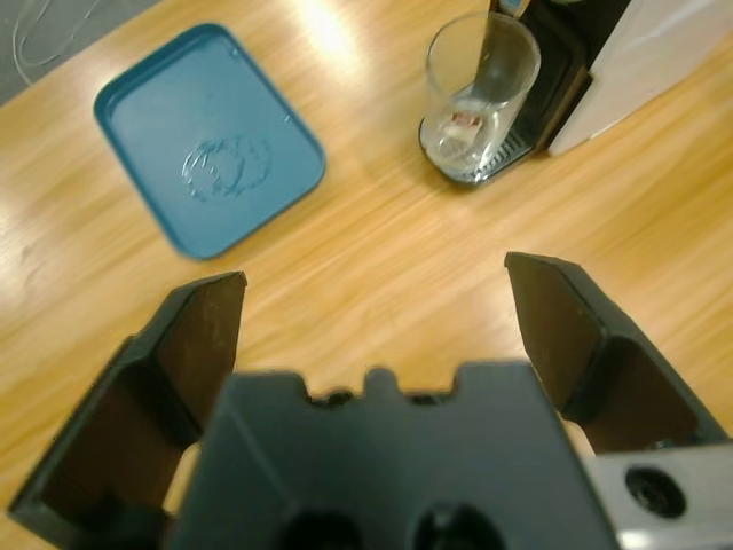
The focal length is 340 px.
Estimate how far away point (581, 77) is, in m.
0.213
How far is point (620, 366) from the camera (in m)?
0.073
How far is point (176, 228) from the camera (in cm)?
32.9
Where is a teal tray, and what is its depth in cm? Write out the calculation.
Position in the image: (206, 138)
Edges: (138, 187), (276, 91)
Apparent size = sqrt((276 - 138)**2 + (187 - 91)**2) = 168 px
Actual size ~ 16.8 cm
Depth = focal length * actual size / apparent size = 340 * 16.8 / 168 = 34.0 cm
